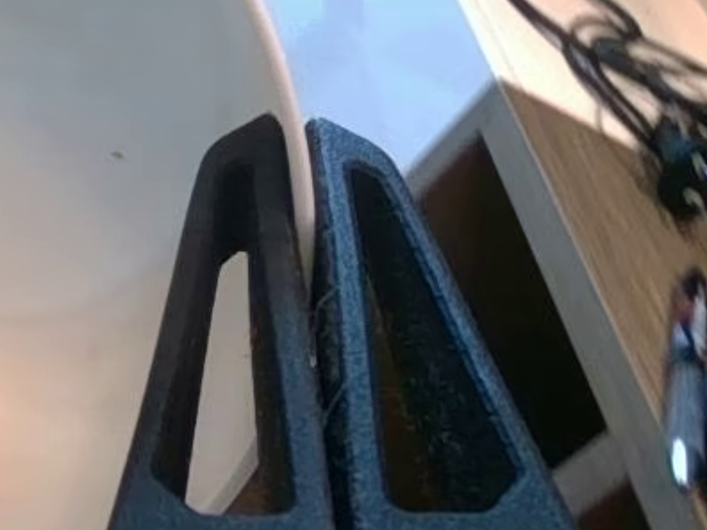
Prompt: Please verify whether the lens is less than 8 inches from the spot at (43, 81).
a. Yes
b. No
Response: a.

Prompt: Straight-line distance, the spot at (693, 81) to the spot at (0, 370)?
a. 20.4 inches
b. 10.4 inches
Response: a.

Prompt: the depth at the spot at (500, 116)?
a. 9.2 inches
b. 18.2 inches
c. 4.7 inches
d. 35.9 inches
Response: b.

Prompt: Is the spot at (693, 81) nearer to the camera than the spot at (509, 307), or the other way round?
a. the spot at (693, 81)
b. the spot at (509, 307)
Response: b.

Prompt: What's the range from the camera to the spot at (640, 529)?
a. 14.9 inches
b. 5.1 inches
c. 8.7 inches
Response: a.

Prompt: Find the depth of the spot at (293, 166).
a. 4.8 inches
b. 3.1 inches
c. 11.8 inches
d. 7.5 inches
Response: a.

